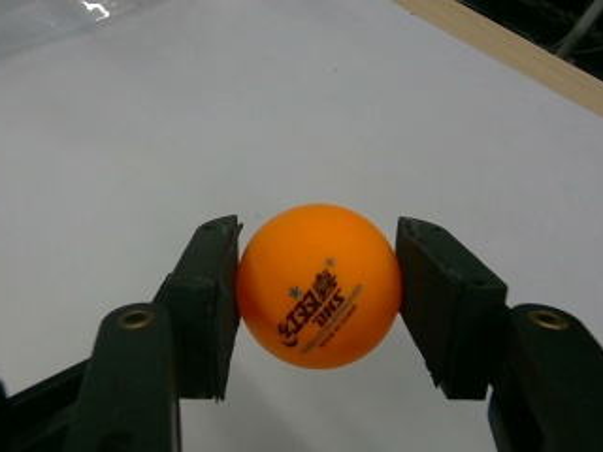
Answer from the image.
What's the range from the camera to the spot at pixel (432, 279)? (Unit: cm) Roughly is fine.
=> approx. 8 cm
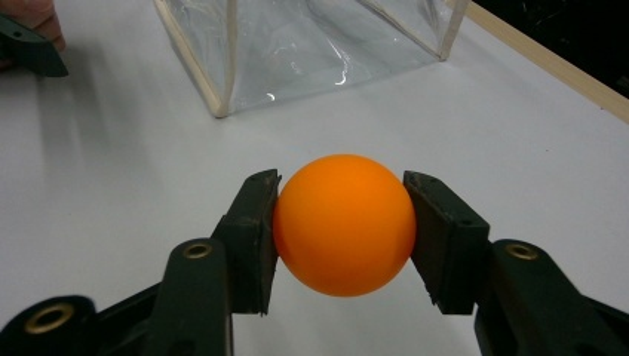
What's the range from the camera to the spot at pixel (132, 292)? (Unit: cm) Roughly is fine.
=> approx. 17 cm
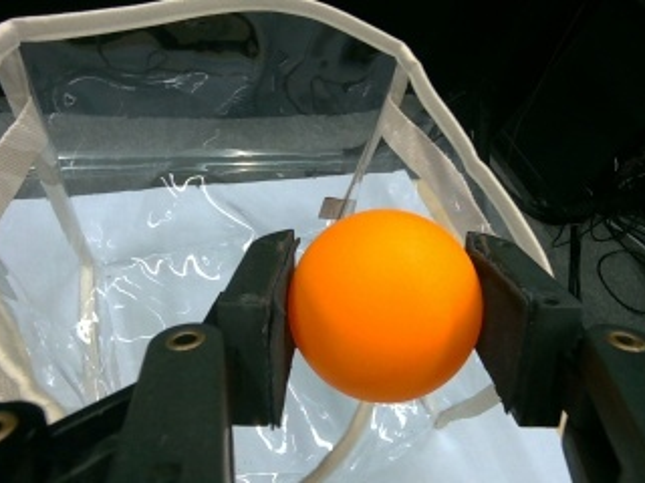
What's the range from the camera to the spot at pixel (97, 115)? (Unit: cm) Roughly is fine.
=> approx. 28 cm
